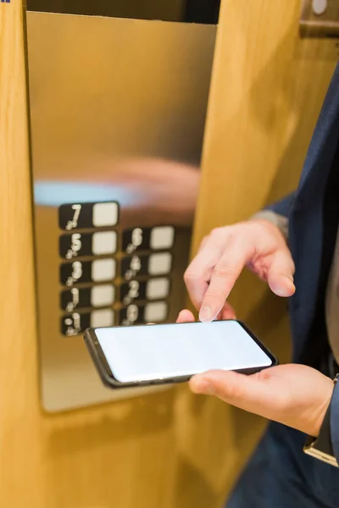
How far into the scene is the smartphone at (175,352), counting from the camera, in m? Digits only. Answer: 0.719
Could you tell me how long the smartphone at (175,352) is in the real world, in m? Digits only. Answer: 0.152
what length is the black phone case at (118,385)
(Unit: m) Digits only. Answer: 0.149
